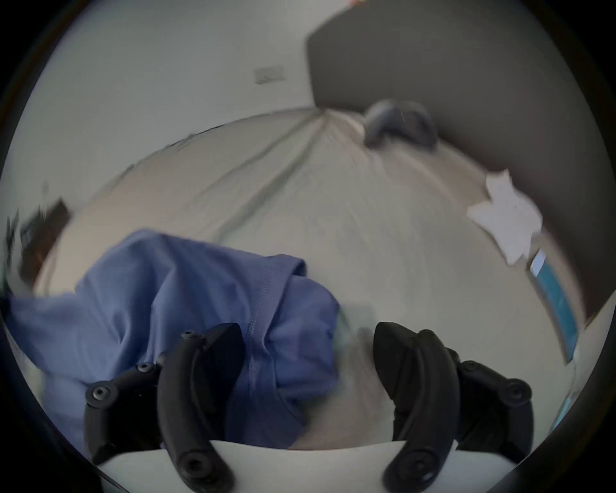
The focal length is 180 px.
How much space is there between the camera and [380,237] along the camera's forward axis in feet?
0.517

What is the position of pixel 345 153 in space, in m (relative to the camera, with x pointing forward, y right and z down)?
(0.310, 0.071, -0.175)

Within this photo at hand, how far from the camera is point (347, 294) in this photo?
0.122 metres

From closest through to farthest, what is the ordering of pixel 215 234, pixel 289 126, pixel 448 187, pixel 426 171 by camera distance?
pixel 215 234 → pixel 448 187 → pixel 426 171 → pixel 289 126

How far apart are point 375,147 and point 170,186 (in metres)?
0.408

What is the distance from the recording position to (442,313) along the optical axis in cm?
10.4

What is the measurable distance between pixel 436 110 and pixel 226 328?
1.834ft

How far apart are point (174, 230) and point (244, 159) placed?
207mm

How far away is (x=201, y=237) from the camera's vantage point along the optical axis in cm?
16.6

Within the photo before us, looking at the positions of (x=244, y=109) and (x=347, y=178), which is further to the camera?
(x=244, y=109)

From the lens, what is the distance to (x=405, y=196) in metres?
0.205

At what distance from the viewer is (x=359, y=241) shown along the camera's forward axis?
155mm

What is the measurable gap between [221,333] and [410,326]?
0.114 meters

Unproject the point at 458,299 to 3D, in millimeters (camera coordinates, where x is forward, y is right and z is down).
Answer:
(109, 120, 42)

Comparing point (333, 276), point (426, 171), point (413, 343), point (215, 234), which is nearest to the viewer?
point (413, 343)

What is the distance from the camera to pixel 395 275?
0.425ft

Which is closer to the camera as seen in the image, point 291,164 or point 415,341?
point 415,341

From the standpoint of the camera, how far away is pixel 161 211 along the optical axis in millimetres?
210

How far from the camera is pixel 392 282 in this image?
0.126m

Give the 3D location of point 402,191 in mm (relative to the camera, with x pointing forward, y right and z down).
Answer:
(214, 125, -73)

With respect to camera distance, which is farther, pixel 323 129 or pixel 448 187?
pixel 323 129

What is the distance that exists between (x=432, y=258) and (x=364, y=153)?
0.852ft

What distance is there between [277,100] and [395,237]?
1167 mm
